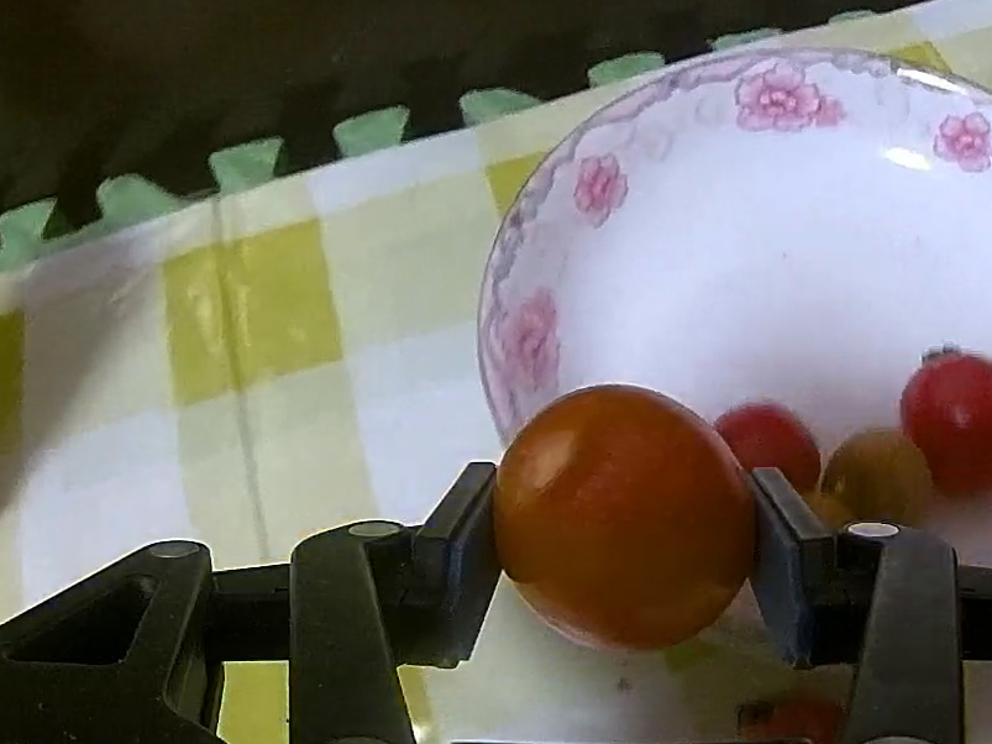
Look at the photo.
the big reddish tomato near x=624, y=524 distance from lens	4.9 inches
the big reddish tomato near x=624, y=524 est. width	1.5 inches
